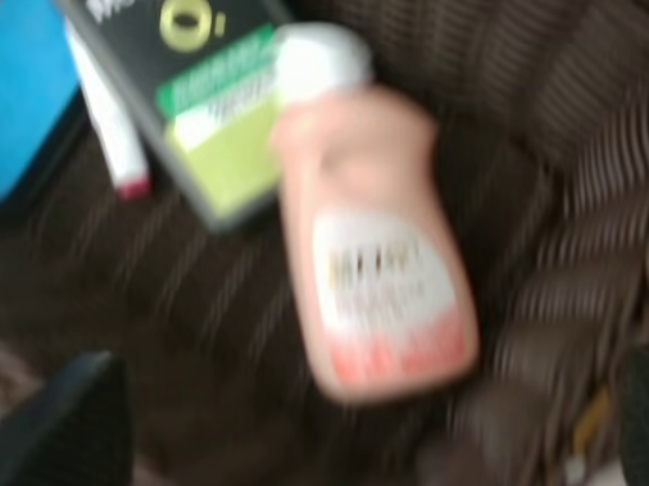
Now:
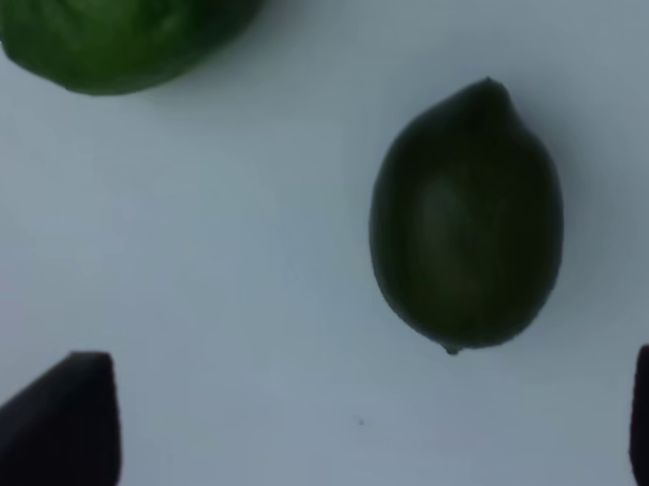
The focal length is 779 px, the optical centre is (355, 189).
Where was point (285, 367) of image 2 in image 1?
out of view
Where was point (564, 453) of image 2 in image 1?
out of view
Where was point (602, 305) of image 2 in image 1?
out of view
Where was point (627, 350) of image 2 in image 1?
out of view
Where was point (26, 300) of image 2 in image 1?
out of view
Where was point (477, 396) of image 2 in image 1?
out of view
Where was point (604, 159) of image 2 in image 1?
out of view
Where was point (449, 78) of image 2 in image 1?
out of view
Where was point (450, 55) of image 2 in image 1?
out of view
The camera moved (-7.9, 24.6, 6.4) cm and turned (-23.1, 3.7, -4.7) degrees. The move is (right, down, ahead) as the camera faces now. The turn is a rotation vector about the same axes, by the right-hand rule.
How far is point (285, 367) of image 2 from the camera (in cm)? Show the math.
In image 1: out of view, so can't triangulate
Depth: about 28.3 cm
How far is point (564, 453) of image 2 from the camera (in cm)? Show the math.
In image 1: out of view, so can't triangulate
Depth: about 28.0 cm
